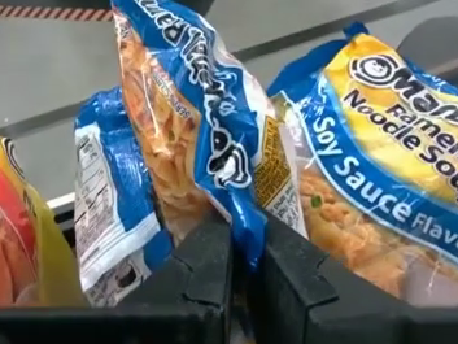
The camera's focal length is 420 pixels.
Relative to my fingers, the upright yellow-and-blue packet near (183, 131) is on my left.
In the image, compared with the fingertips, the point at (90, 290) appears lower.
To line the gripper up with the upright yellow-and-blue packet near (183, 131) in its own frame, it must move 2.1 cm up.
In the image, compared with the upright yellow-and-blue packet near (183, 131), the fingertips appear lower.
